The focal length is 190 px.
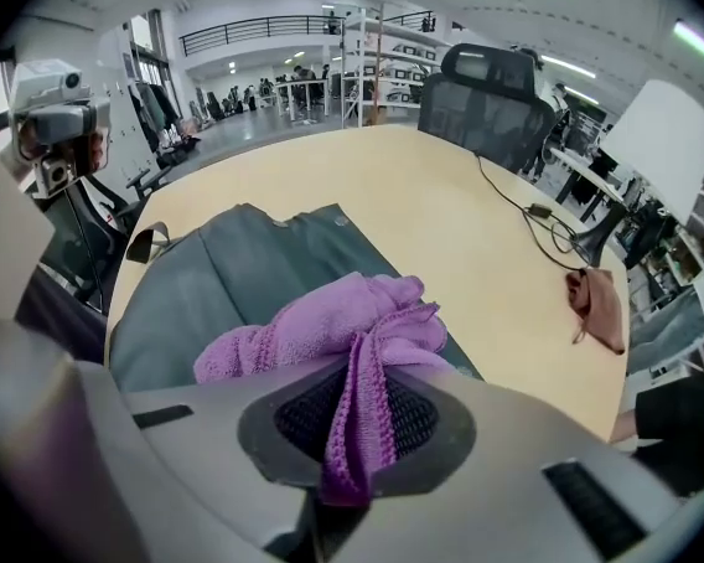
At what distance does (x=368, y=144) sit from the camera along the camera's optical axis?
0.475 metres

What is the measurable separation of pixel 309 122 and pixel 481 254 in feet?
13.369

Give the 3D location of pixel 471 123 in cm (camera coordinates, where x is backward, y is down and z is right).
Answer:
(-46.1, -56.6, 42.6)

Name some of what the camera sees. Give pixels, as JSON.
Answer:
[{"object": "purple cloth", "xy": [325, 325]}]

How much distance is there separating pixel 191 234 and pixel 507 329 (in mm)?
377

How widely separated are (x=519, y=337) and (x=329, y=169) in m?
0.444

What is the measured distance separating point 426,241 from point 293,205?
8.65 inches

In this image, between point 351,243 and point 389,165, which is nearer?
point 351,243

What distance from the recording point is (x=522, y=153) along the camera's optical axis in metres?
0.389

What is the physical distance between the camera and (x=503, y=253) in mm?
225

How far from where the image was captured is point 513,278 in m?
0.200

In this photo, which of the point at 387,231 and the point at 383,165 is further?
the point at 383,165

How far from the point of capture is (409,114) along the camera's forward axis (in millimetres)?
2887

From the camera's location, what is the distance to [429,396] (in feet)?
0.215

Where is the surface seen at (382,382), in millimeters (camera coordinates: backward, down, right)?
(-87, 51, 15)

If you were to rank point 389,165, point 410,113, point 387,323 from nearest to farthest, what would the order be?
point 387,323, point 389,165, point 410,113

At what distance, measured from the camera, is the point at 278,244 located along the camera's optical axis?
0.183 m

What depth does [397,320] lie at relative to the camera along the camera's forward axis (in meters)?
0.107
